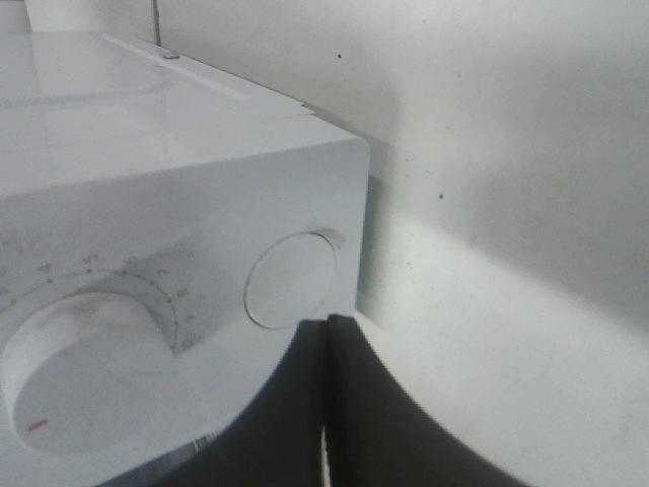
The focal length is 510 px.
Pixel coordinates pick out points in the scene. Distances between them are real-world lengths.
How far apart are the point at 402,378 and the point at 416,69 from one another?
11.9 centimetres

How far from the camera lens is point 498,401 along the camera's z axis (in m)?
0.17

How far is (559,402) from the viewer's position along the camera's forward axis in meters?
0.15

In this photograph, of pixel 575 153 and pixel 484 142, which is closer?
pixel 575 153

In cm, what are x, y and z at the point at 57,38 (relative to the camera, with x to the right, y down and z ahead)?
(-16.9, -11.7, 32.3)

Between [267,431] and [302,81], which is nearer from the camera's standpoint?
[267,431]

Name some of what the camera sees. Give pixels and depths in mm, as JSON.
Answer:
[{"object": "round button", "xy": [291, 279], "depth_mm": 162}]

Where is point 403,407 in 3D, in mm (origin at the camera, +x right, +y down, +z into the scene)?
(12, 29, 79)

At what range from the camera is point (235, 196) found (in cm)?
13.9

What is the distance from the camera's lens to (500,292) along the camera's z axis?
0.15 metres

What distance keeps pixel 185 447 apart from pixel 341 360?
0.10m

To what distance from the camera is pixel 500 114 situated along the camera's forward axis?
14.1 centimetres

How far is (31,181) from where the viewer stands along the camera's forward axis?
11.3 cm

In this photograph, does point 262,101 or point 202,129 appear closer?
point 202,129

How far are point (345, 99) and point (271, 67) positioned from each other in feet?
0.19

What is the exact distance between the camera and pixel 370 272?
0.21 m

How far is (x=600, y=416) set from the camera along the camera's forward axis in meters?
0.14

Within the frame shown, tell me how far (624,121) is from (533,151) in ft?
0.08
